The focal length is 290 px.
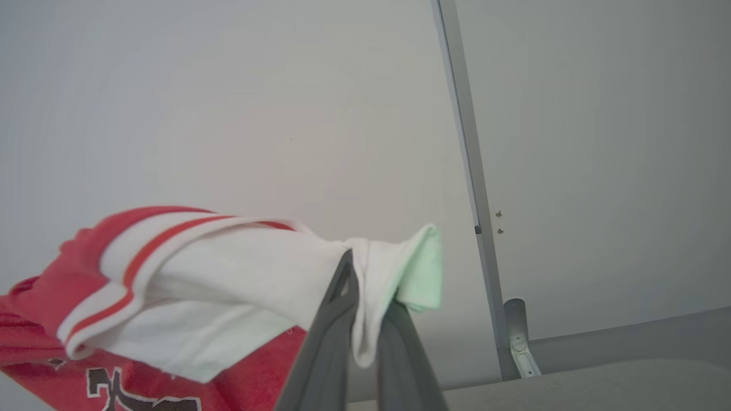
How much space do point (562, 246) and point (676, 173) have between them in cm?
21.4

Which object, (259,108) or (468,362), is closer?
(259,108)

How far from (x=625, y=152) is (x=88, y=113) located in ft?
2.79

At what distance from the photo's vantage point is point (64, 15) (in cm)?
41.3

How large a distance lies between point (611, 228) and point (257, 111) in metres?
0.64

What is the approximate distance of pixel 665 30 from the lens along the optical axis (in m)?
0.40

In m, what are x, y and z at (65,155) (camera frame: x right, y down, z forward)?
(-0.485, -0.081, 0.446)

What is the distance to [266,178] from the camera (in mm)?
458

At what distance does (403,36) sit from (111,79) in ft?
1.45

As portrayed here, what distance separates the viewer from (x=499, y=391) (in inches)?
15.60

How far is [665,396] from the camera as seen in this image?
0.33m

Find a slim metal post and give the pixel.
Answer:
[466, 141]

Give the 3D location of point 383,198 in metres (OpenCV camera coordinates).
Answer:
(0.028, -0.011, 0.473)

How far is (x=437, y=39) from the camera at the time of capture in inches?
16.92

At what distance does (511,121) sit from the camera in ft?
1.50

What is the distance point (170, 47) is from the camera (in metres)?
0.41

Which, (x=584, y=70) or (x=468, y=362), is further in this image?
(x=468, y=362)
